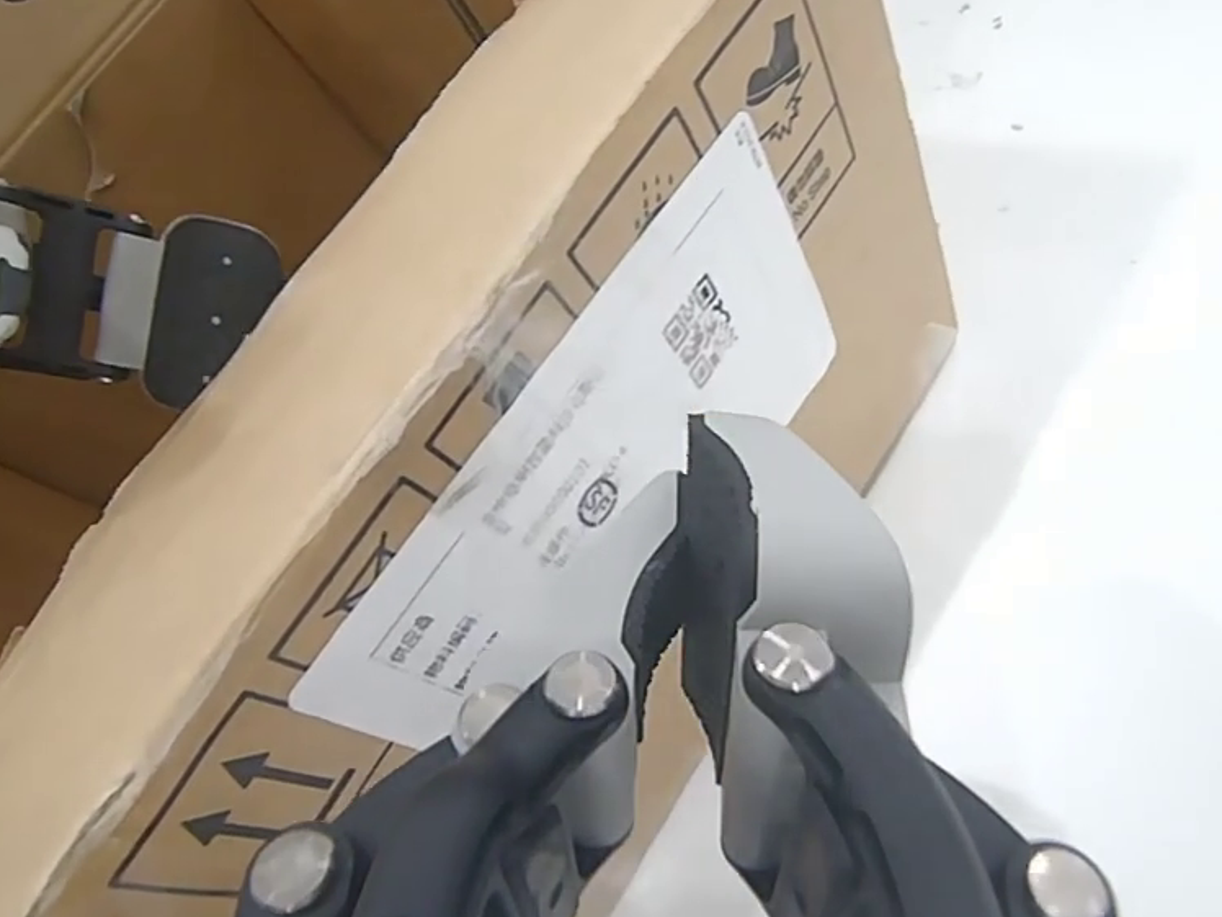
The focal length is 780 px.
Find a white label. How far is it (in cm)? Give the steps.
Position in the image: (611, 430)
Edge pixels: (392, 741), (791, 229)
Size in the image = √((791 − 392)² + (741 − 229)²) = 649 px
True size ≈ 12.9 cm
Depth = focal length × true size ÷ size in the image = 780 × 12.9 ÷ 649 = 15.5 cm
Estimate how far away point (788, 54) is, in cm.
14.8
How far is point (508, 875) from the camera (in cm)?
7.1
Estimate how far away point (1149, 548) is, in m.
0.210
